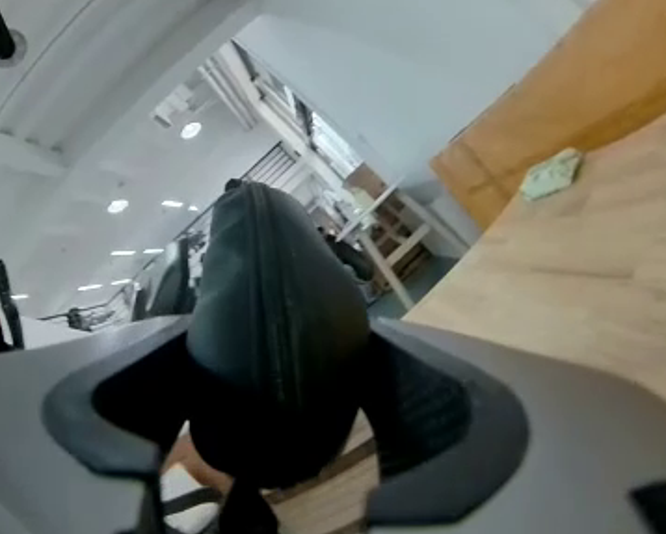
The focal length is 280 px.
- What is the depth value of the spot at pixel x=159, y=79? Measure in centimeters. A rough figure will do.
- The camera is 133 cm from the spot at pixel x=159, y=79.
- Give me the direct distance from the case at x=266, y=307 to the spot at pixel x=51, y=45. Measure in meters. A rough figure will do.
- It comes to 1.97 m.
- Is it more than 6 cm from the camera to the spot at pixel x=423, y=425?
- Yes.
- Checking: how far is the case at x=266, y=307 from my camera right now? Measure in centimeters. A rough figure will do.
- I'd say 9 cm.
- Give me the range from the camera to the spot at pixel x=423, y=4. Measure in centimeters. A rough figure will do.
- Roughly 66 cm.
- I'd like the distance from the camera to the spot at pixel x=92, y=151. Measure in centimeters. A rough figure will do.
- The spot at pixel x=92, y=151 sits about 139 cm away.
